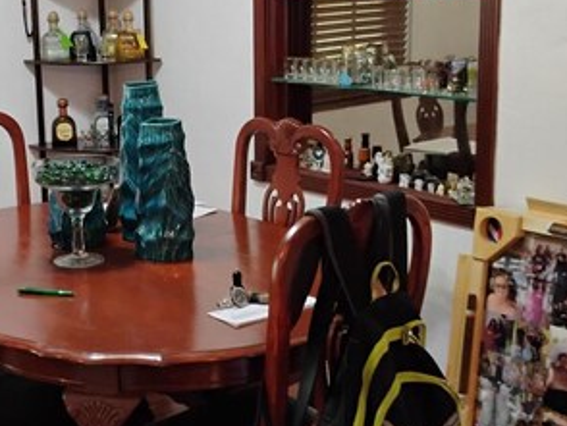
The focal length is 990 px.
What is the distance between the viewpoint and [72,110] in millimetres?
4127

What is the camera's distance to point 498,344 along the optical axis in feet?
9.02

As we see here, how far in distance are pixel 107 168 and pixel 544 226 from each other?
45.1 inches

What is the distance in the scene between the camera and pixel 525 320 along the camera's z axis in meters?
2.70

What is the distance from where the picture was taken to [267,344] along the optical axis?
5.72ft

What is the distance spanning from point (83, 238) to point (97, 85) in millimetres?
1834

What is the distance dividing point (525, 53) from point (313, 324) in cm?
131

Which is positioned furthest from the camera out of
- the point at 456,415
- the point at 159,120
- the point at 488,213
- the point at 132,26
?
the point at 132,26

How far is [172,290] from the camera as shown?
218 centimetres

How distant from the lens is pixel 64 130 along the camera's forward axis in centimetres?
394

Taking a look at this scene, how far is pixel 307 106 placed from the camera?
3.57 meters

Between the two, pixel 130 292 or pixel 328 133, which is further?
pixel 328 133

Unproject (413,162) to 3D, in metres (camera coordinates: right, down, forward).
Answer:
(0.42, -0.16, 3.21)

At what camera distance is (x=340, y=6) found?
3.38 m

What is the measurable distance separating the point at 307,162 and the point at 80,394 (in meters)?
1.76

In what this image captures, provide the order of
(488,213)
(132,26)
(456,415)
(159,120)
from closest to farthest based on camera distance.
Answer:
(456,415), (159,120), (488,213), (132,26)

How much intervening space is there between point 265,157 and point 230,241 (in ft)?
3.54

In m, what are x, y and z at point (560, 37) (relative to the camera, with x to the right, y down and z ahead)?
(0.73, -0.46, 2.65)

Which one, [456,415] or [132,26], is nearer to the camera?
[456,415]

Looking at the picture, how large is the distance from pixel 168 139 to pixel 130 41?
1751mm

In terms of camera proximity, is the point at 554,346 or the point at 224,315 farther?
the point at 554,346

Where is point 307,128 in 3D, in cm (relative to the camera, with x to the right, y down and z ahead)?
(7, -24, 282)

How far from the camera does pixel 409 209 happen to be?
188 cm
